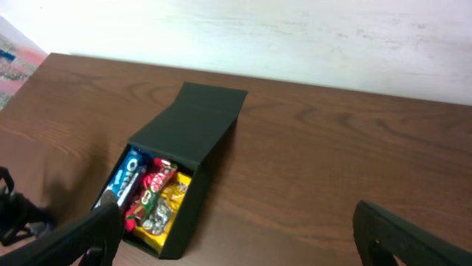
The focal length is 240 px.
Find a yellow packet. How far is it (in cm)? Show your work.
Pixel: (153, 232)
Opposite edges: (146, 242), (180, 173)
Size in the image = sqrt((180 - 146)^2 + (242 - 173)^2) = 77 px
Actual size: about 15.1 cm
Distance from the camera = focal length * actual size / size in the image = 240 * 15.1 / 77 = 47.1 cm
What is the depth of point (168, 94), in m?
0.702
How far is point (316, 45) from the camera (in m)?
0.508
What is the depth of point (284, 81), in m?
0.619
